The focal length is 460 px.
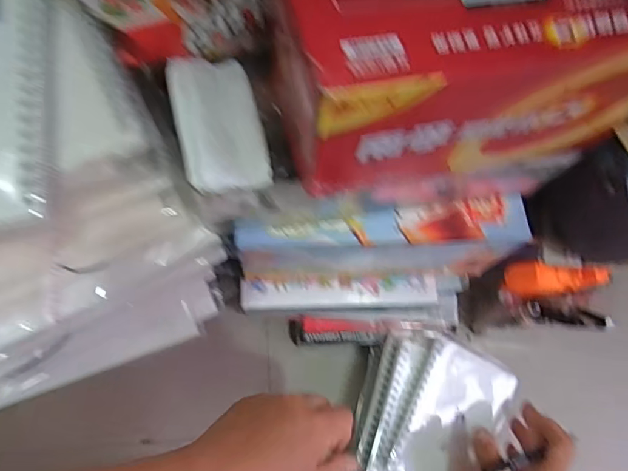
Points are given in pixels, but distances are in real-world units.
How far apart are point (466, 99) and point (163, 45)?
0.569ft

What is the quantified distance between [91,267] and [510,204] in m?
0.304

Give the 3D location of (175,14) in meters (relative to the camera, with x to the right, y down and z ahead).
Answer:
(-0.076, -0.120, 0.258)

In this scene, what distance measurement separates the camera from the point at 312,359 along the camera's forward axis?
1.851ft

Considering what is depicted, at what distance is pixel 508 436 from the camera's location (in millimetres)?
483

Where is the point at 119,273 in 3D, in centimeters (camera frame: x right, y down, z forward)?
(-13.5, 2.7, 31.6)

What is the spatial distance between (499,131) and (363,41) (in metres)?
0.094

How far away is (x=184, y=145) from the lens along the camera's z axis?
0.263 metres

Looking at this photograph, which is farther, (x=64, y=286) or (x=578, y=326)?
(x=578, y=326)

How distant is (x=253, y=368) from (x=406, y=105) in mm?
429

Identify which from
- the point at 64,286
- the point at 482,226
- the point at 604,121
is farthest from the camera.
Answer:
the point at 482,226

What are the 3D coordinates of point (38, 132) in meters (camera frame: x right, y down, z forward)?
(-0.136, -0.050, 0.229)

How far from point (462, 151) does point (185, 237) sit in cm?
19.0

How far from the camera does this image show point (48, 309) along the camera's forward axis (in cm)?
29.5

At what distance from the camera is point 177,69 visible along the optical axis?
280 millimetres

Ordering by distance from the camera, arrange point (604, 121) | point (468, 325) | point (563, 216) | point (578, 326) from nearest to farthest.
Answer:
point (604, 121) → point (563, 216) → point (578, 326) → point (468, 325)

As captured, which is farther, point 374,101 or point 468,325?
point 468,325

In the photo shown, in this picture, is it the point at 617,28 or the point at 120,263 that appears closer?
the point at 617,28

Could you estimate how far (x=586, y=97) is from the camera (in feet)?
0.767

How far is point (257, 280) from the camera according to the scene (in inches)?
15.97

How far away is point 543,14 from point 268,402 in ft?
0.871

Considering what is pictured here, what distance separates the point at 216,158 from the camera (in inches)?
10.62

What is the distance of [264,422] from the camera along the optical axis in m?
0.286
